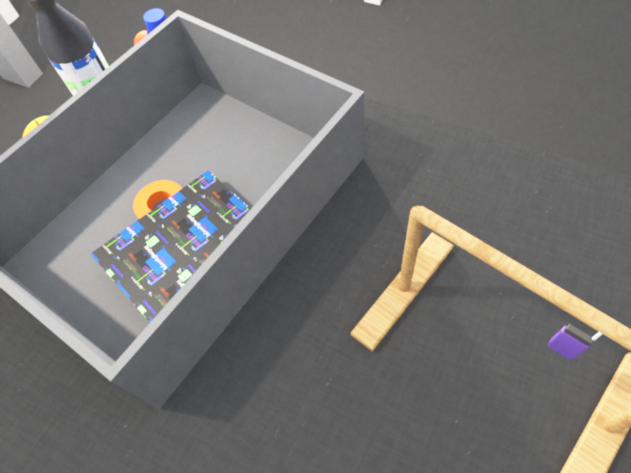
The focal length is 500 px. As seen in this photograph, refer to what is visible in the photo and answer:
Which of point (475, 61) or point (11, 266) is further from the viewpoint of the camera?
point (475, 61)

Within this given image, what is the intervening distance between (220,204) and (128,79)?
0.698ft

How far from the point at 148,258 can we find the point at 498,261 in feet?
1.269

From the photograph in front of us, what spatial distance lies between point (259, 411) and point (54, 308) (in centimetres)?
28.2

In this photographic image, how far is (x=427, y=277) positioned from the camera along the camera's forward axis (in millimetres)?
569

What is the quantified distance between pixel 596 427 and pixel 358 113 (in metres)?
0.411

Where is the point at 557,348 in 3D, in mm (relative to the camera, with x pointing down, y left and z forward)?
(96, -208, 427)

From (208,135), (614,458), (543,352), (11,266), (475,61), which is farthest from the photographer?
(475,61)

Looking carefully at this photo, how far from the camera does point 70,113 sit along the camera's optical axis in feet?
1.988

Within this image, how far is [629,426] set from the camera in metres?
0.440

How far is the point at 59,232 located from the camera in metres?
0.651

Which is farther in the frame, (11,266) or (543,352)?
(11,266)

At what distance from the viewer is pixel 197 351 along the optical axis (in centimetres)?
53.9

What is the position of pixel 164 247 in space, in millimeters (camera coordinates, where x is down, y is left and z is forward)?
(14, 178, 587)

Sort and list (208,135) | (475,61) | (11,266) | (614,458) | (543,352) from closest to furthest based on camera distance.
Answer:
(614,458)
(543,352)
(11,266)
(208,135)
(475,61)

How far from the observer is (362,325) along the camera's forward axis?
54.5 cm

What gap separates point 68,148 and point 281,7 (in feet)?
5.410

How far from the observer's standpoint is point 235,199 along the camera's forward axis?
62.3cm

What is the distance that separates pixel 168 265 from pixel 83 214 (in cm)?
17.5

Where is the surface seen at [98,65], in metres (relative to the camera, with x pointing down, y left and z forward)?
(-0.232, 0.293, 0.671)

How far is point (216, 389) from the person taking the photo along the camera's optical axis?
53.5cm

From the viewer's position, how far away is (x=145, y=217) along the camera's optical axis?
23.94 inches
